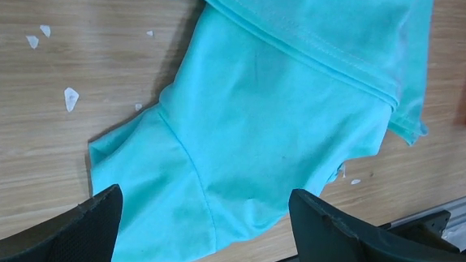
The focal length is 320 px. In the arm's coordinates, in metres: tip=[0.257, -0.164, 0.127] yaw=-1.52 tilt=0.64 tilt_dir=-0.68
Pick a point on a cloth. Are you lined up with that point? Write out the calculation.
Cloth: pixel (291, 87)
Spot straight below the gripper: (143, 125)
Offset right in the picture ≈ 0.107 m
Offset up in the picture ≈ 0.026 m
Picture right, in the arm's axes = (cos(yaw), sin(yaw)) = (cos(-1.52), sin(-1.52)) = (0.051, -0.999)
Picture up, in the arm's axes = (-sin(yaw), cos(yaw)) = (0.999, 0.051)
Move = offset right × picture right + offset up × picture up = 0.107 × (0.051, -0.999) + 0.026 × (0.999, 0.051) = (0.031, -0.106) m
Target = tip + move = (0.257, -0.164) + (0.031, -0.106) = (0.288, -0.270) m
Distance to move = √(0.031² + (-0.106)²) = 0.110 m
Lined up (within 0.02 m)? 0.110 ≥ 0.02, so no
